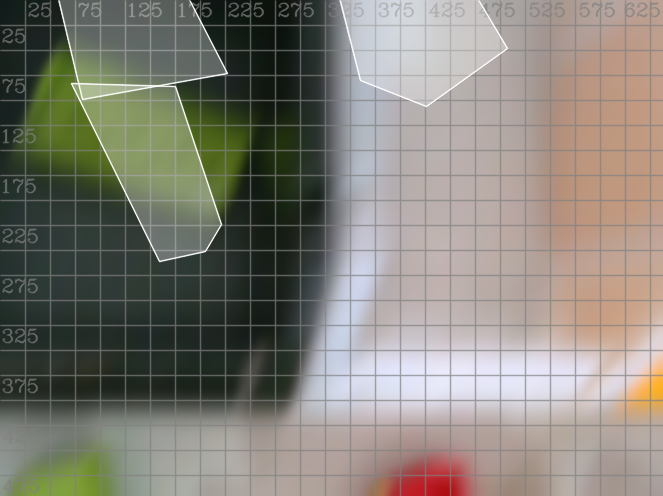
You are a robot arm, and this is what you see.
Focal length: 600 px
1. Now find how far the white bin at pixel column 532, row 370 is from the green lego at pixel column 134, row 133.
Somewhere around 15.1 centimetres.
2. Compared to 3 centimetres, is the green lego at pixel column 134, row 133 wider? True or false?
True
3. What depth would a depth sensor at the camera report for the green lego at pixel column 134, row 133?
19.2 centimetres, roughly.
